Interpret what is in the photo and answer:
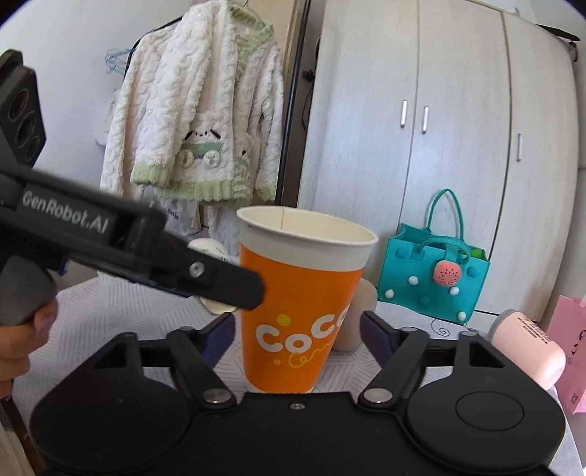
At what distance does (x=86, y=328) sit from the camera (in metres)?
0.205

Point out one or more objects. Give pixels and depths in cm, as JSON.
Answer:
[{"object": "pale wardrobe", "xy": [440, 110], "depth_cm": 69.3}]

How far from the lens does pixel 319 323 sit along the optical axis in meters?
0.154

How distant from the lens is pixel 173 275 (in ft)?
0.271

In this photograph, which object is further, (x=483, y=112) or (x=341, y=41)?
(x=341, y=41)

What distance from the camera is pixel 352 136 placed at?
2.660 feet

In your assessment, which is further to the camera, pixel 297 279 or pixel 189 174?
pixel 189 174

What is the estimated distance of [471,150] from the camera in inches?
27.23

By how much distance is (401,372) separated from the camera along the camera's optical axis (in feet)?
0.214

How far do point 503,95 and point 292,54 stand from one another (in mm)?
836

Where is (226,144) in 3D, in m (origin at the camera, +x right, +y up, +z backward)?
(-0.179, 0.290, -0.660)

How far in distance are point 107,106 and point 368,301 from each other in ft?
4.743

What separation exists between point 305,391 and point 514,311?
0.903 feet

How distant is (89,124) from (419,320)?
4.860ft

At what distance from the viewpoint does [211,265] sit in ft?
0.319

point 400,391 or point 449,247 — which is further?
point 449,247

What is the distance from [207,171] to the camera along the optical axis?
0.660m

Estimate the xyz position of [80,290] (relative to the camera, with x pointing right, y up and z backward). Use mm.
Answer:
(-266, -44, -258)
